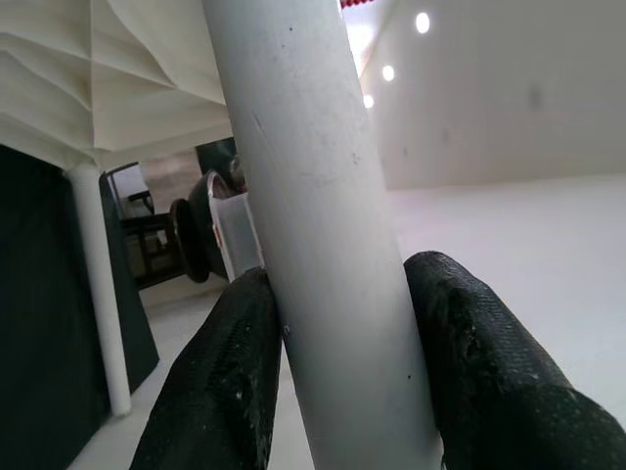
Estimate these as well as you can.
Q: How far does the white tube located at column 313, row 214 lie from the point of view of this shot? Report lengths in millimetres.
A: Close to 75 millimetres.
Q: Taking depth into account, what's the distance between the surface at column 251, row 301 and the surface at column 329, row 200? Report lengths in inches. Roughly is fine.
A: I'd say 1 inch.
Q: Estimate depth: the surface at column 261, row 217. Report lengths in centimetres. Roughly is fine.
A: It's about 8 centimetres away.
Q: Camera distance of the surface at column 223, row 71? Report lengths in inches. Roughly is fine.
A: The camera is 3 inches from the surface at column 223, row 71.
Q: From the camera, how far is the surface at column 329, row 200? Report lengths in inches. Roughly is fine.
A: 3 inches.
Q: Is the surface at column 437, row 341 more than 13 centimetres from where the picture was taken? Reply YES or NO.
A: NO
